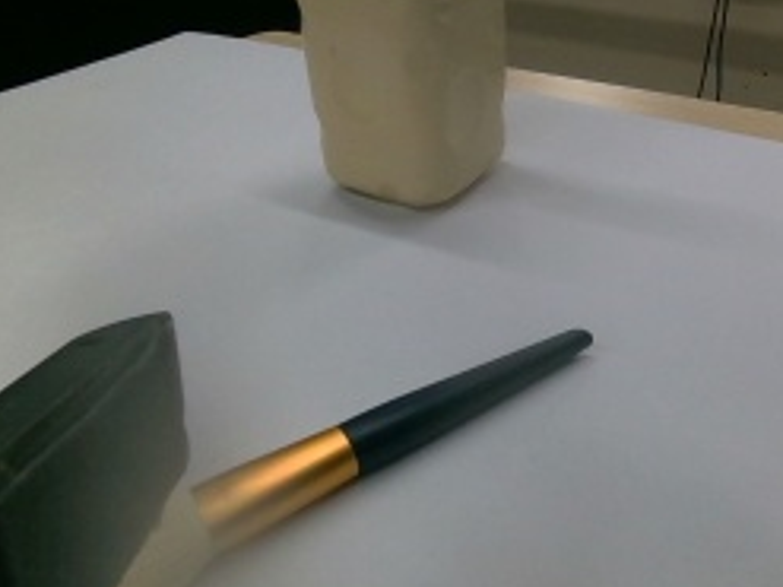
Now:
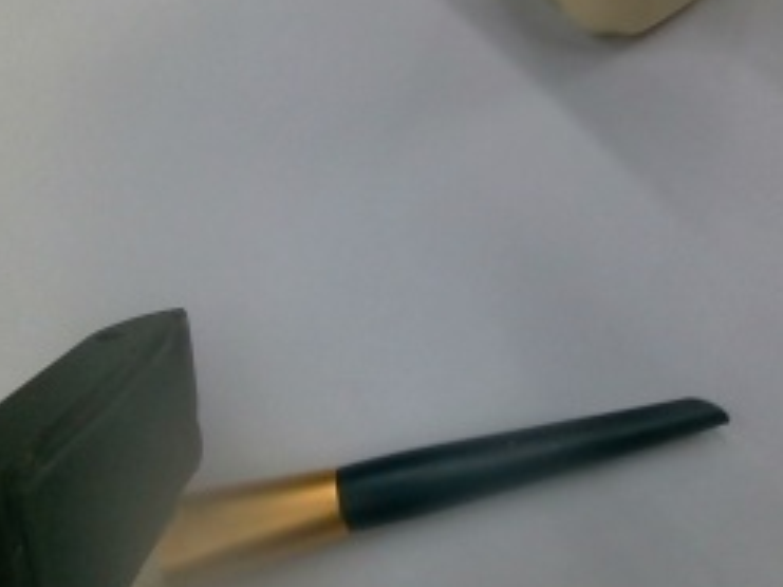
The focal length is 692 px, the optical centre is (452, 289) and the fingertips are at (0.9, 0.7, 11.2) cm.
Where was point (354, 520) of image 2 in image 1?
[362, 448]
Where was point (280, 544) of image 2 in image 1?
[302, 487]
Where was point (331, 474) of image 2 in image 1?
[332, 428]
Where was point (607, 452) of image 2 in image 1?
[525, 379]
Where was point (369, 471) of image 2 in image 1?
[367, 416]
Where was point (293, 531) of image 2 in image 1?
[311, 471]
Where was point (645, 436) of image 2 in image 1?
[545, 358]
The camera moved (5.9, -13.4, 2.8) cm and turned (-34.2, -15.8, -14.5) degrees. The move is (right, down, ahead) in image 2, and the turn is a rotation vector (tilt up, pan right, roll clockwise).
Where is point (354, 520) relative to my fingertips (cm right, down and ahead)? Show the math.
In image 1: (362, 448)
Lens distortion: small
Corrected for the turn = (362, 448) rotated by (34.2, 15.8, 14.5) degrees = (575, 18)
Disparity in y = 18 - 520 = -502 px
Pixels from centre = 18 - 289 = -271 px
Depth = (focal length * move down - pixels from centre * move ahead) / disparity = (692 * (-13.4) - (-271) * 2.8) / (-502) = (-9272.8 - (-758.8)) / (-502) = -8514 / (-502) = 17.0 cm
Right of the camera = (x - centre x) * depth / focal length = (354 - 452) * 17.0 / 692 = -2.4 cm
Down from the camera = (y - centre y) * depth / focal length = (520 - 289) * 17.0 / 692 = 5.7 cm
From the fingertips = (right, down, depth) - fingertips = (-2.4, 5.7, 17.0) - (0.9, 0.7, 11.2) = (-3.3, 5.0, 5.8) cm
Between the fingers? no
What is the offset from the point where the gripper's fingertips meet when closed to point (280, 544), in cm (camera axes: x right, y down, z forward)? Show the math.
In image 1: (302, 487)
Lens distortion: small
Corrected for the turn = (302, 487) rotated by (34.2, 15.8, 14.5) degrees = (507, 43)
Disparity in y = 43 - 544 = -501 px
Pixels from centre = 43 - 289 = -246 px
Depth = (focal length * move down - pixels from centre * move ahead) / disparity = (692 * (-13.4) - (-246) * 2.8) / (-501) = (-9272.8 - (-688.8)) / (-501) = -8584 / (-501) = 17.1 cm
Right of the camera = (x - centre x) * depth / focal length = (280 - 452) * 17.1 / 692 = -4.3 cm
Down from the camera = (y - centre y) * depth / focal length = (544 - 289) * 17.1 / 692 = 6.3 cm
From the fingertips = (right, down, depth) - fingertips = (-4.3, 6.3, 17.1) - (0.9, 0.7, 11.2) = (-5.2, 5.6, 5.9) cm
Between the fingers? no
